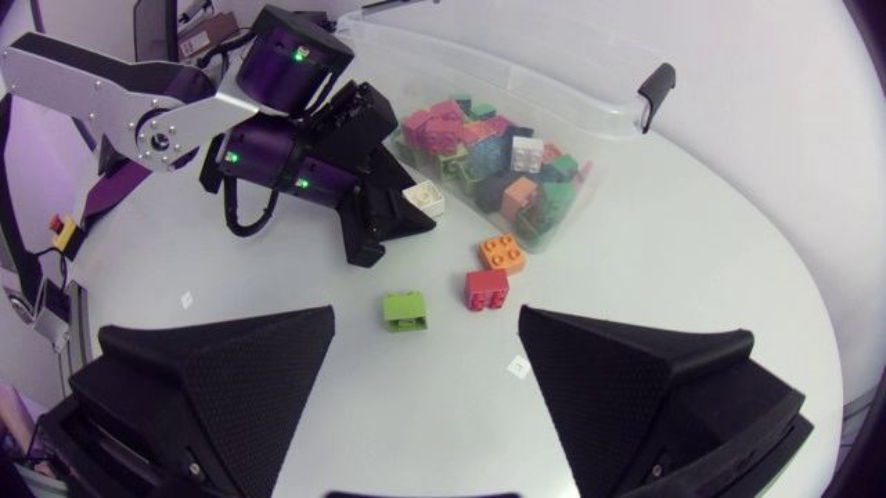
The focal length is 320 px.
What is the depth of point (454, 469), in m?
0.182
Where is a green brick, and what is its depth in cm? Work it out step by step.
Pixel: (403, 310)
Edge pixels: (382, 313), (426, 309)
Span in pixels = sqrt((426 - 382)^2 + (313 - 309)^2) = 44 px
Real span: about 3.3 cm
Depth = focal length * real span / span in pixels = 320 * 3.3 / 44 = 24.0 cm
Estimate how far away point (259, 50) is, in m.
0.153
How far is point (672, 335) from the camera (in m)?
0.050
